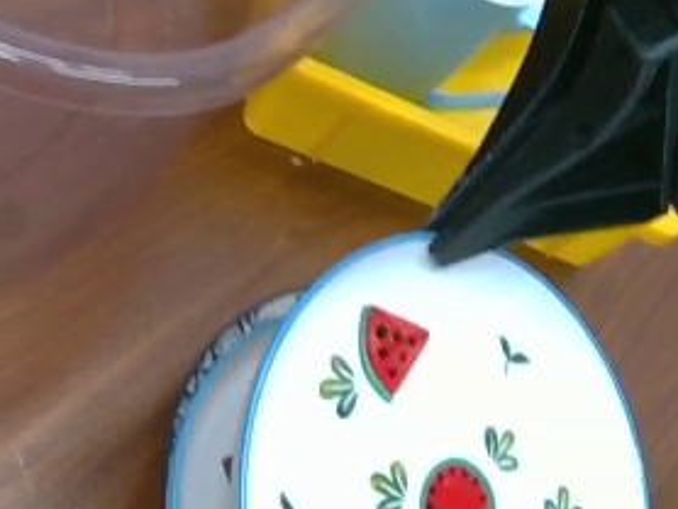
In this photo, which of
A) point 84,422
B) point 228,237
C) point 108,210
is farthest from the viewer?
point 228,237

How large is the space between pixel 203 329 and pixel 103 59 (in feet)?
0.621

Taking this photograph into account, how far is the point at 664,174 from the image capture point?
331mm

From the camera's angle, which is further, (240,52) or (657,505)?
(657,505)

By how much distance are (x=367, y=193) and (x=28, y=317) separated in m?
0.205

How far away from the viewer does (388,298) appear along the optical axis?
0.351 metres

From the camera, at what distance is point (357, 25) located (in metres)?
0.479

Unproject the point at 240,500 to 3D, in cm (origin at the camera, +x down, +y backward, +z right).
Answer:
(7.7, -29.1, -3.1)

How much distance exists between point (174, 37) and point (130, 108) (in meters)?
0.255

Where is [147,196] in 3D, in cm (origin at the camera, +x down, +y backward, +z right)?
(-2.6, -43.3, -8.8)

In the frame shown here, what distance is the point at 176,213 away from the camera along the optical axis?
0.437 metres

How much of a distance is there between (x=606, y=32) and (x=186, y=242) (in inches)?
8.28

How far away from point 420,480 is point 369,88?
0.618ft

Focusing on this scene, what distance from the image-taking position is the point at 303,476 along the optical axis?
312 millimetres

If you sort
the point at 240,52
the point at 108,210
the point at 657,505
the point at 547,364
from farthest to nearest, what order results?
the point at 657,505
the point at 108,210
the point at 547,364
the point at 240,52

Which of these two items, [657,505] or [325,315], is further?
[657,505]

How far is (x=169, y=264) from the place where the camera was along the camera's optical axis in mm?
419

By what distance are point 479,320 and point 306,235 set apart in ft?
0.407

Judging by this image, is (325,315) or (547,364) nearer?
(325,315)

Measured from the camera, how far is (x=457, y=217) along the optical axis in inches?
13.97

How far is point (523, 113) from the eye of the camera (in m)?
0.329

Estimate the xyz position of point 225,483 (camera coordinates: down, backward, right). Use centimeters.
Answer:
(7.5, -30.3, -3.7)

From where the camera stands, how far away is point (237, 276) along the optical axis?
17.19 inches
